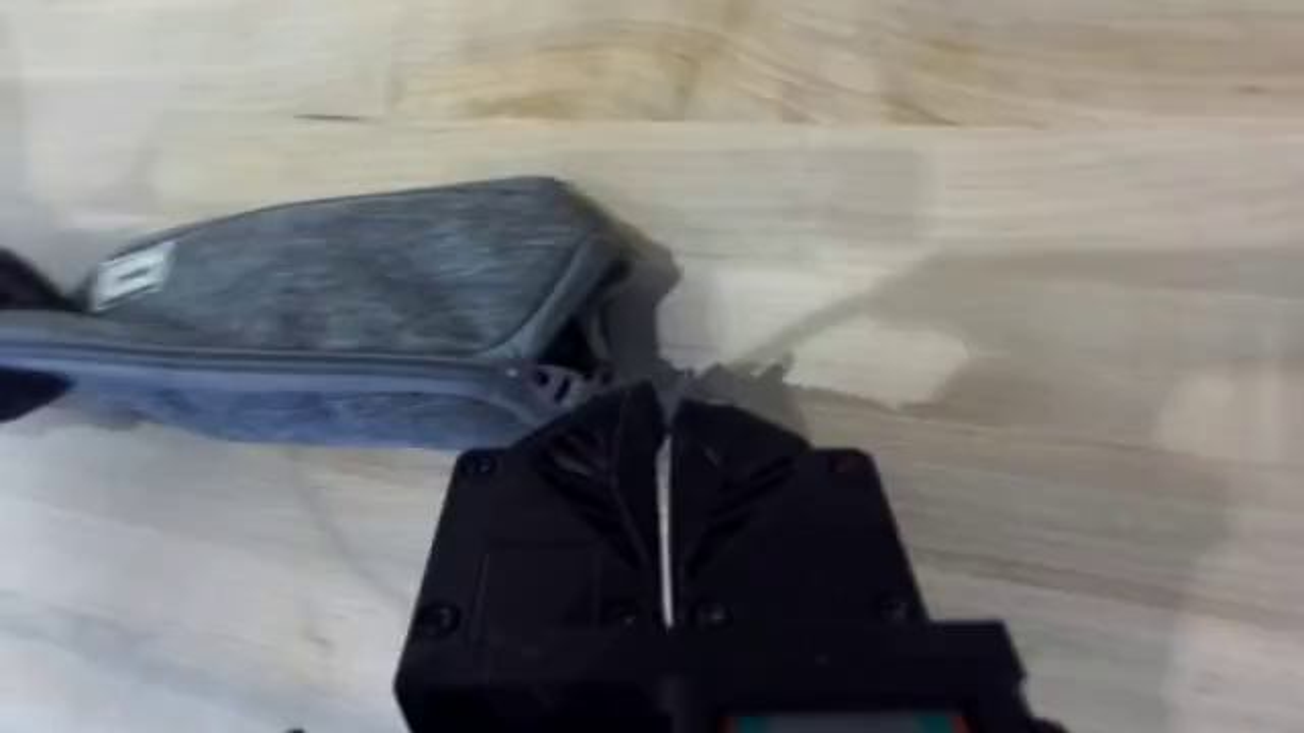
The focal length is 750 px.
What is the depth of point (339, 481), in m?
0.297
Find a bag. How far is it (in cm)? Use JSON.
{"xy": [359, 318], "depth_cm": 23.2}
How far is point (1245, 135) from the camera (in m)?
0.207
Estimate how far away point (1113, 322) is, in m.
0.217
